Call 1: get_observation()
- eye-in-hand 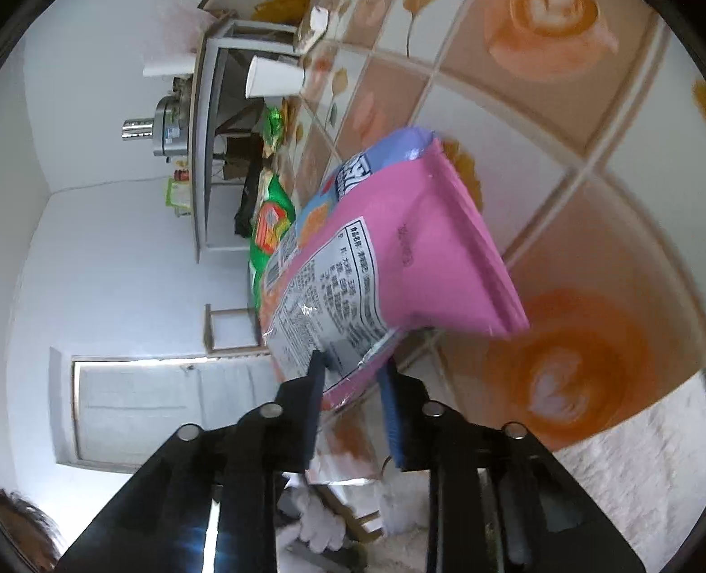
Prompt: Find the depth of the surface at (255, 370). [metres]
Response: That's 1.986 m.

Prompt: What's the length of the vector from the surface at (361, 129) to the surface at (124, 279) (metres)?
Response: approx 2.298 m

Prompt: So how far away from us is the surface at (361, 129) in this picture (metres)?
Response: It's roughly 0.198 m from the lens.

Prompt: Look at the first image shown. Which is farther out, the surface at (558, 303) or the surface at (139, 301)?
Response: The surface at (139, 301) is the farther one.

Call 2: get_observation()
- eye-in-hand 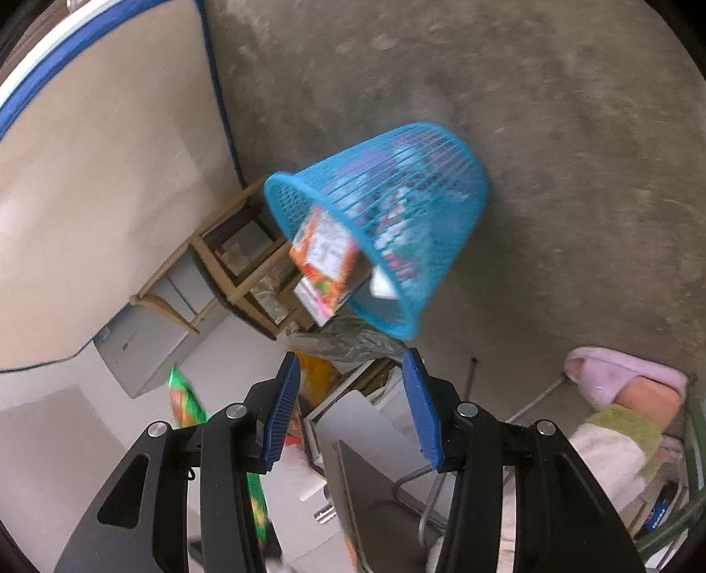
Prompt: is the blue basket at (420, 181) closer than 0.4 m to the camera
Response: yes

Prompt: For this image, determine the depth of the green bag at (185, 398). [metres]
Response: The green bag at (185, 398) sits about 0.278 m away.

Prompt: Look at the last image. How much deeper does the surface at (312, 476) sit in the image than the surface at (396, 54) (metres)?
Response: Roughly 0.852 m.

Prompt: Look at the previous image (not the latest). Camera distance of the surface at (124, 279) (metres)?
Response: Roughly 1.631 m.

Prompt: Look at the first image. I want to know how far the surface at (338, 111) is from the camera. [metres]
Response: About 0.238 m.

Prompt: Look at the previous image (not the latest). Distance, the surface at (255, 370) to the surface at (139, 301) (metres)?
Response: About 1.065 m.

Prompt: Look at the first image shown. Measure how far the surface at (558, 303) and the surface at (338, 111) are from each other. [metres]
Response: Somewhere around 0.257 m.

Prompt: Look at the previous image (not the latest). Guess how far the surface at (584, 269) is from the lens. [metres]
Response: It's about 0.066 m away.

